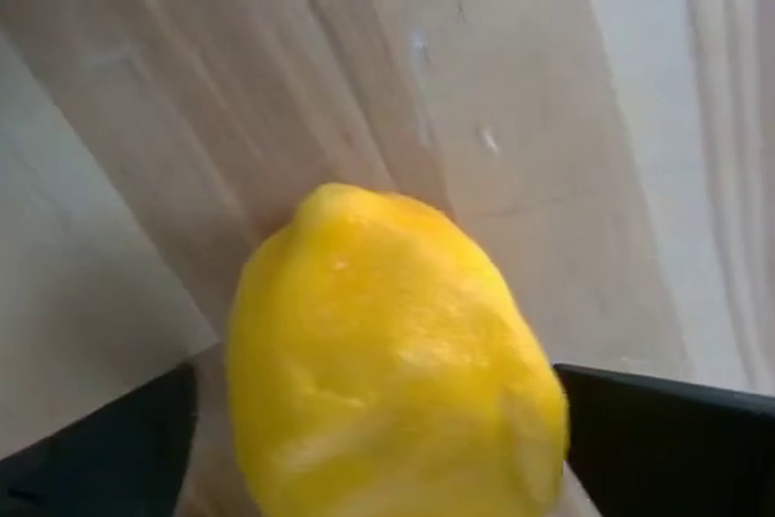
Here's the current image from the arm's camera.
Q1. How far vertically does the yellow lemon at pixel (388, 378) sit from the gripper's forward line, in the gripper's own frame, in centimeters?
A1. The TCP, moving up or down in the tool frame to center on the yellow lemon at pixel (388, 378), needs to go 1.9 centimetres up.

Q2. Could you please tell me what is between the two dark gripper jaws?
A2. A yellow, lemon-like object

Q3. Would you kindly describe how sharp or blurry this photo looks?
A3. The photo is rather soft and slightly blurry, with little fine detail.

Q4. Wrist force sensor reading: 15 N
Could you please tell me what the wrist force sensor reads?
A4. 15 N

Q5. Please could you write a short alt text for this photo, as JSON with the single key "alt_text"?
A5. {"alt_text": "A yellow, lemon-like object between two black gripper jaws, above a pale wooden surface"}

